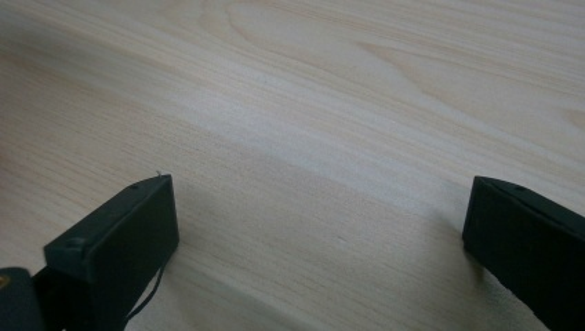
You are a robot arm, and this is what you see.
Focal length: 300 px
<question>Report the depth value at point 511,188.
Options: 74 mm | 112 mm</question>
<answer>74 mm</answer>
<question>Camera-to-point 249,199 range?
Options: 55 mm | 104 mm</question>
<answer>104 mm</answer>
<question>Point 464,42 or point 21,233: which one is nearer the camera?
Options: point 21,233 | point 464,42</question>
<answer>point 21,233</answer>
<question>How much is the distance from point 249,199 to point 195,17?
Options: 72 mm | 145 mm | 102 mm</question>
<answer>102 mm</answer>
<question>Need to know the nearer one: point 479,302 or point 195,17.
Options: point 195,17 | point 479,302</question>
<answer>point 479,302</answer>
<question>Camera-to-point 505,283 range?
Options: 73 mm | 27 mm | 16 mm | 44 mm</question>
<answer>73 mm</answer>
